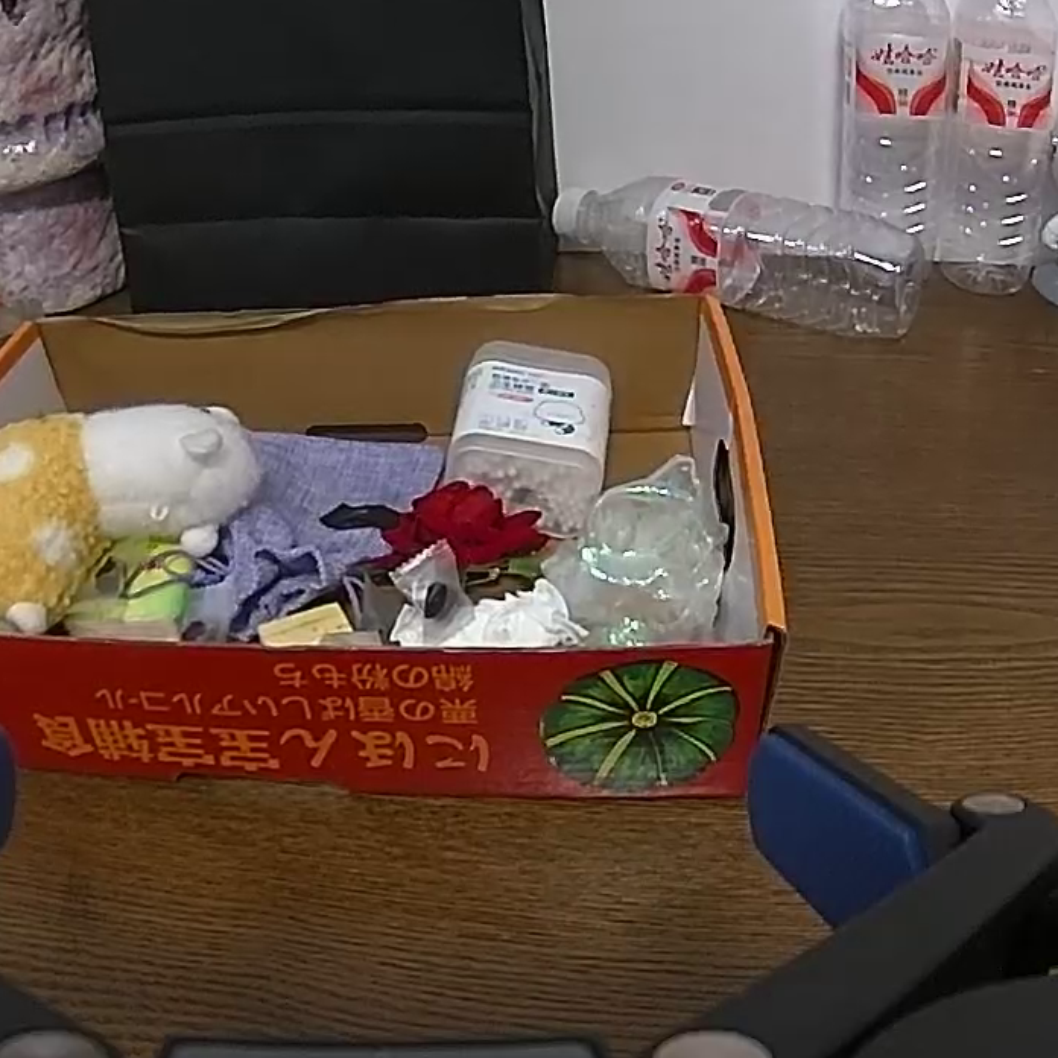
> After rotating the frame by 180°, which direction from the red flower near (461, 525), left or right, would you look to find the yellow-and-white plush toy?
right
> Suppose this picture is shown in an ordinary, unmirrored preview. Does the white lidded jar appear on the left or right side of the yellow-and-white plush toy?
right
